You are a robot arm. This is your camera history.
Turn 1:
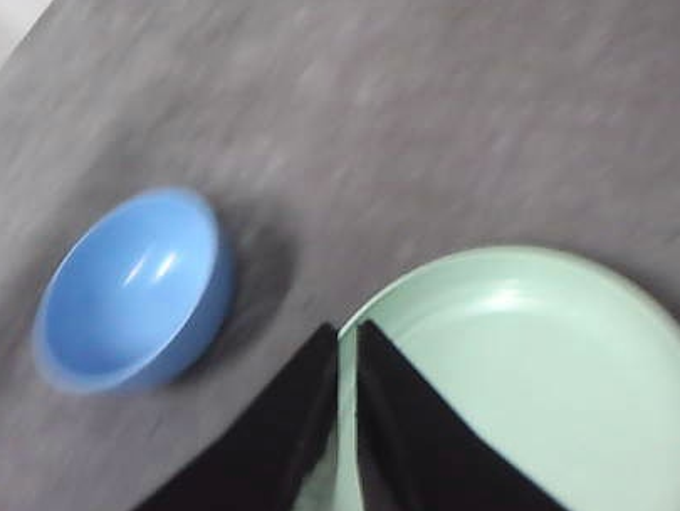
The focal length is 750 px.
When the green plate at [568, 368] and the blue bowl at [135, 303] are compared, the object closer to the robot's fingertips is the green plate.
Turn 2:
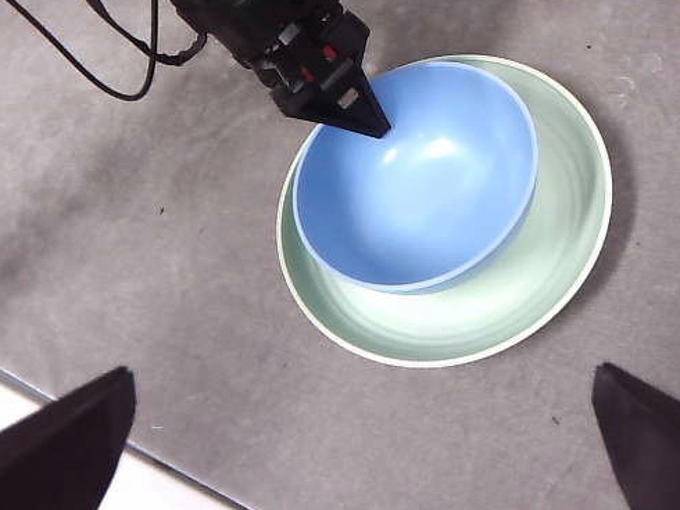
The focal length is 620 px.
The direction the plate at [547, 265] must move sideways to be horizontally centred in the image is left.
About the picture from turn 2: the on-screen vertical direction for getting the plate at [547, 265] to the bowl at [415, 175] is up
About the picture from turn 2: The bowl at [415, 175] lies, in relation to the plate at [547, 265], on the left side of it in the image.
